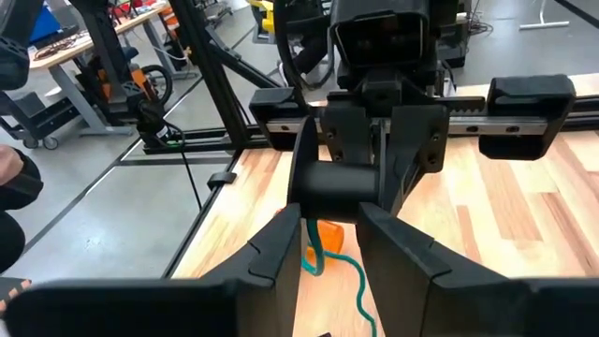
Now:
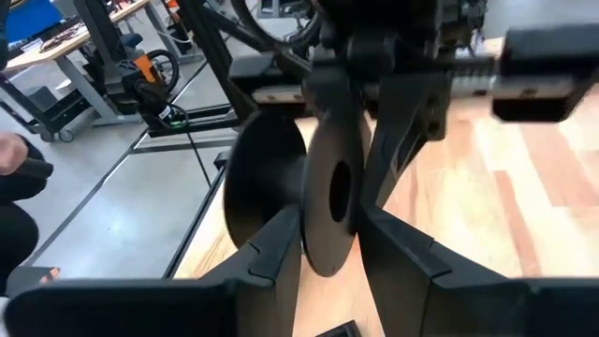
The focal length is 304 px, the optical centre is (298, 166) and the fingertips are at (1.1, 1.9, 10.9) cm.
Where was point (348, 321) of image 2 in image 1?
[324, 333]
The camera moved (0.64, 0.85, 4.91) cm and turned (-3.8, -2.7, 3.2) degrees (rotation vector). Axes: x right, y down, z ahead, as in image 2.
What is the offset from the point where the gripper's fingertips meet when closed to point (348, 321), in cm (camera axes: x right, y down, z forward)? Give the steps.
Match in image 1: (324, 333)
Lens distortion: small
With the camera's turn undone = (324, 333) rotated by (3.8, 2.7, -3.2) degrees = (346, 306)
Parallax in y = 306 - 321 = -15 px
Pixels from centre = 306 - 166 = 140 px
Depth = (focal length * move down - pixels from centre * move ahead) / parallax = (304 * 0.85 - 140 * 4.91) / (-15) = (258.4 - 687.4) / (-15) = -429 / (-15) = 28.6 cm
Right of the camera ~ 4.8 cm
Down from the camera ~ 14.7 cm
From the fingertips = (right, down, depth) - fingertips = (4.8, 14.7, 28.6) - (1.1, 1.9, 10.9) = (3.7, 12.8, 17.7) cm
Would the fingertips close on that exact spot? no
